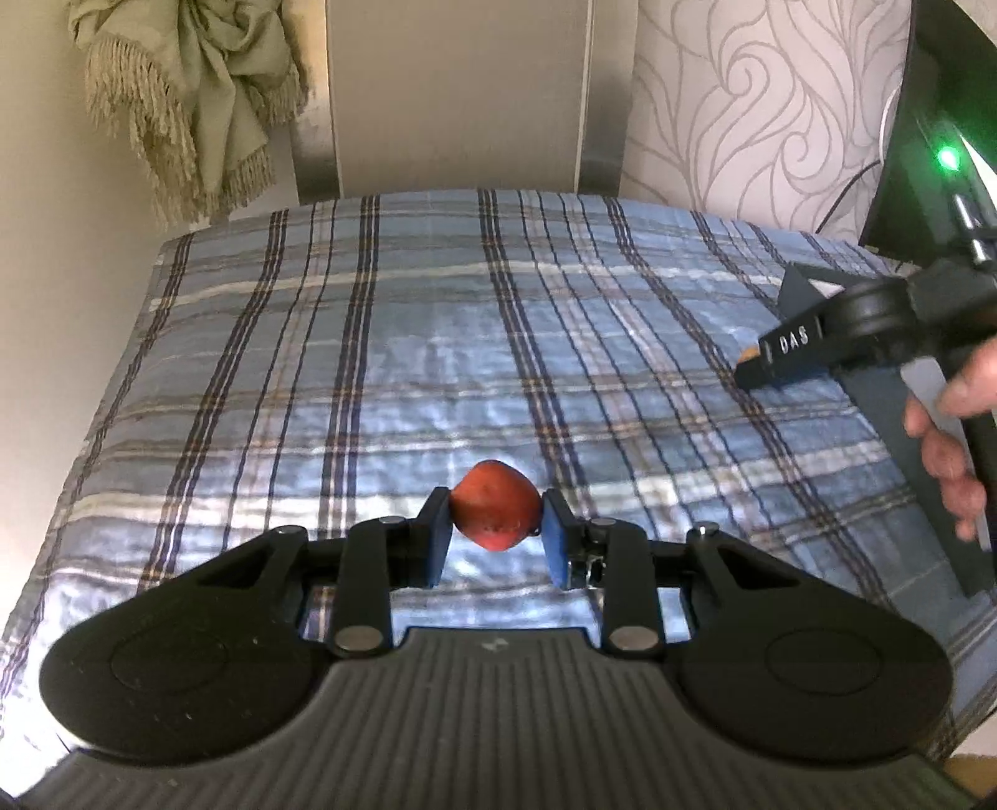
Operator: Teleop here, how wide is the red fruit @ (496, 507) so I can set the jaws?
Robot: 27 millimetres
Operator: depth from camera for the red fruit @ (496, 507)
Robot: 140 millimetres
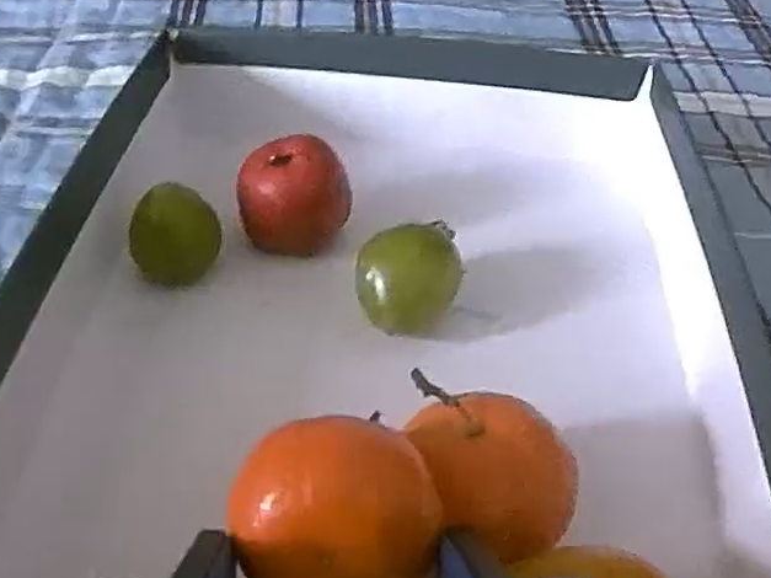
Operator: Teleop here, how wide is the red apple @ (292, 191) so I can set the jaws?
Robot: 33 millimetres
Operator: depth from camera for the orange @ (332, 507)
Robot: 137 millimetres
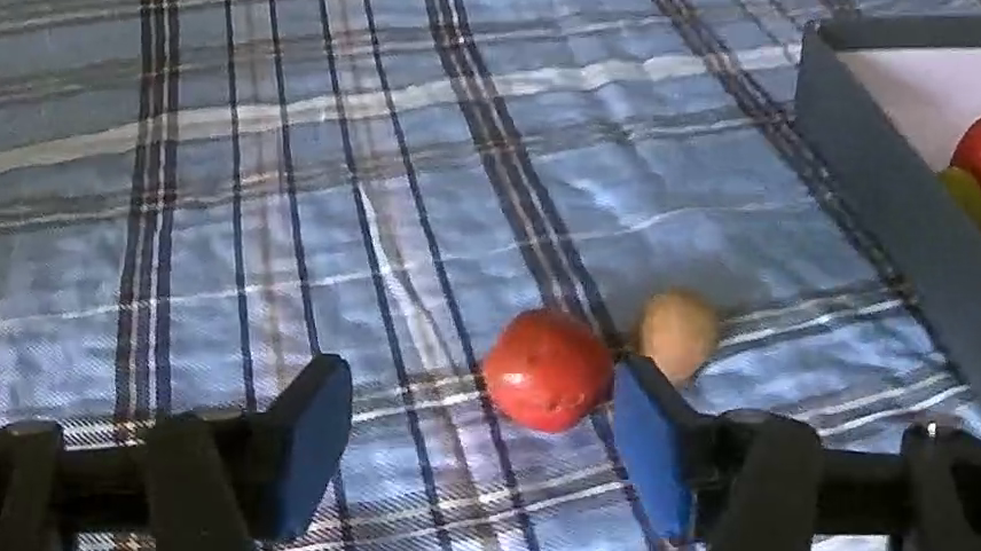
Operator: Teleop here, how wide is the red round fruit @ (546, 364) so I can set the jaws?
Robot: 30 millimetres
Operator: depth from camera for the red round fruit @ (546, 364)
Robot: 202 millimetres
